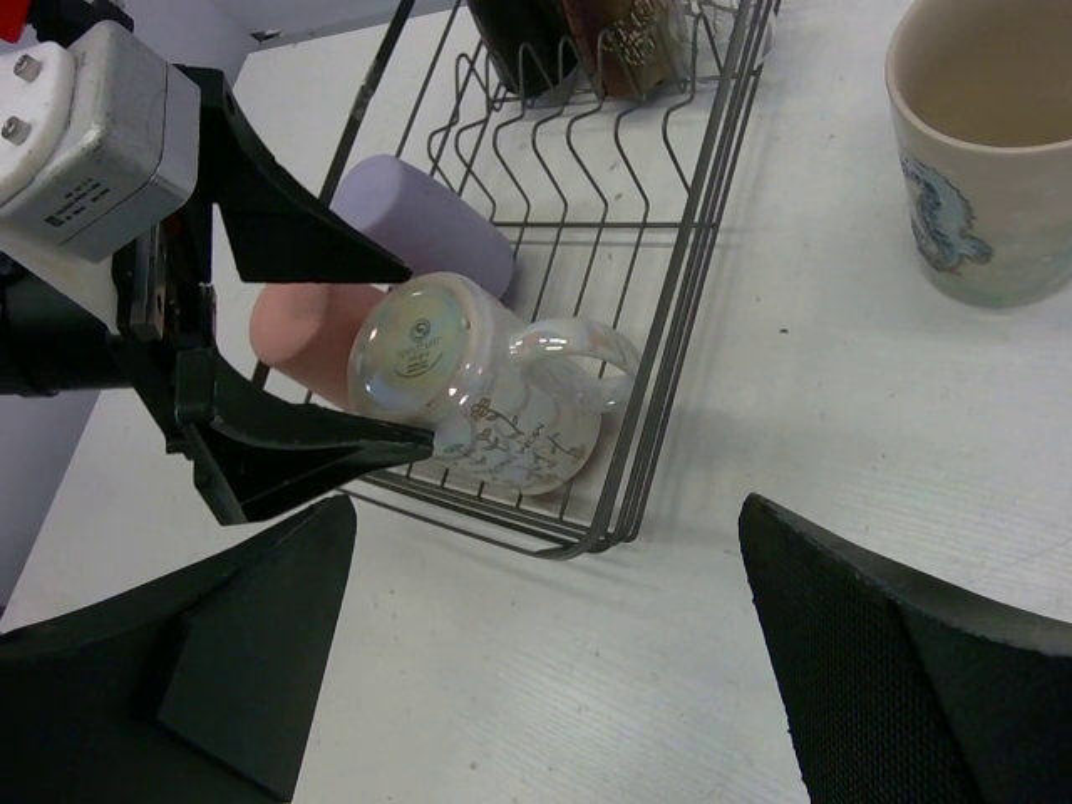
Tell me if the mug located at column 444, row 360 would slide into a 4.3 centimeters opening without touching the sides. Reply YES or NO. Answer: NO
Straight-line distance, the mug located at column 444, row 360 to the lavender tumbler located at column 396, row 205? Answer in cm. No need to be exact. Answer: 12
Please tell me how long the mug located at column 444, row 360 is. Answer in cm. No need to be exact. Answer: 13
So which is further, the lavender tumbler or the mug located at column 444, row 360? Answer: lavender tumbler
